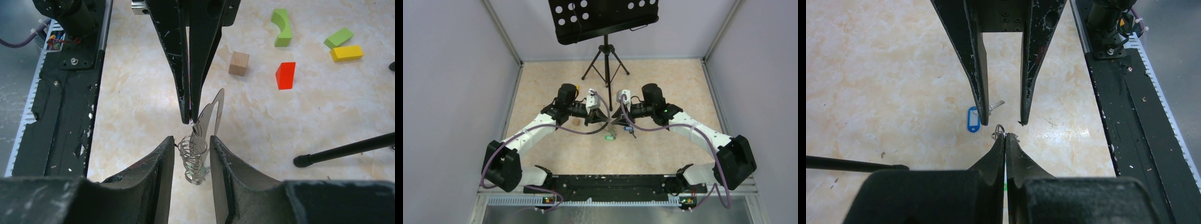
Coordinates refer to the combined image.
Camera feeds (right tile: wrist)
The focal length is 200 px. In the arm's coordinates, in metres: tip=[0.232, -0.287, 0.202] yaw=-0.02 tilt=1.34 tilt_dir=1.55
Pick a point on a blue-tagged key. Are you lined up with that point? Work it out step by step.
Blue-tagged key: at (974, 119)
Going straight down, the gripper lands at: (1009, 178)
Error right in the image ≈ -0.064 m
Error up in the image ≈ 0.100 m
Image right, in the arm's axes = (cos(yaw), sin(yaw)) = (cos(-0.02), sin(-0.02)) = (1.000, -0.020)
Image up, in the arm's axes = (-sin(yaw), cos(yaw)) = (0.020, 1.000)
Move = error right × image right + error up × image up = -0.064 × (1.000, -0.020) + 0.100 × (0.020, 1.000) = (-0.062, 0.101) m
Goal = tip + move = (0.232, -0.287) + (-0.062, 0.101) = (0.170, -0.186) m
Length of the move = √((-0.062)² + 0.101²) = 0.119 m
Lined up (within 0.02 m)? 0.119 ≥ 0.02, so no
